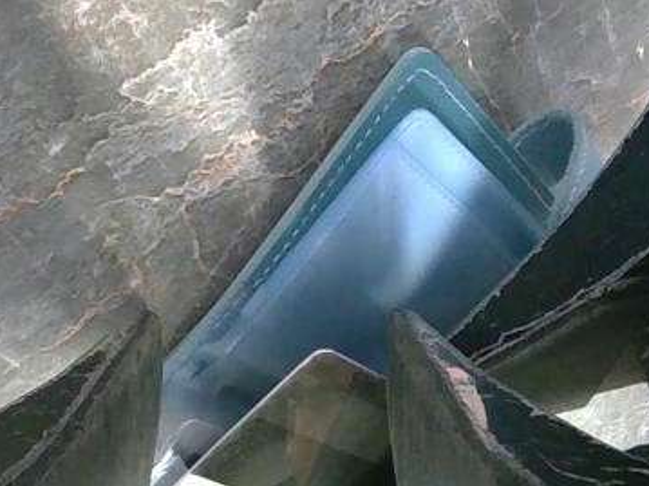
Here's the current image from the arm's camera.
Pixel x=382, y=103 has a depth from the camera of 16 cm.
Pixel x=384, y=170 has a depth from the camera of 15 cm.
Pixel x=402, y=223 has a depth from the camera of 16 cm.
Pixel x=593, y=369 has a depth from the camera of 16 cm.
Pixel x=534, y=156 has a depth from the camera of 18 cm.
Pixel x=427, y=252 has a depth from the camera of 16 cm.
